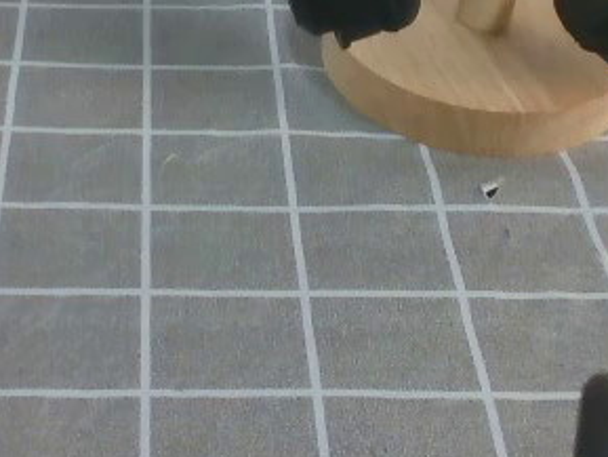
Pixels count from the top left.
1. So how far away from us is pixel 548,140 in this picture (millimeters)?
about 460 mm
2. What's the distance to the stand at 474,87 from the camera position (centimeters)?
about 45.8 cm
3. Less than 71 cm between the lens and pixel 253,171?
yes
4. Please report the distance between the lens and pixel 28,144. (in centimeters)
about 45.2 cm
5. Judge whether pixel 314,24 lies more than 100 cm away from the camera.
no
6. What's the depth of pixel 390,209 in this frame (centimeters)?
about 44.3 cm
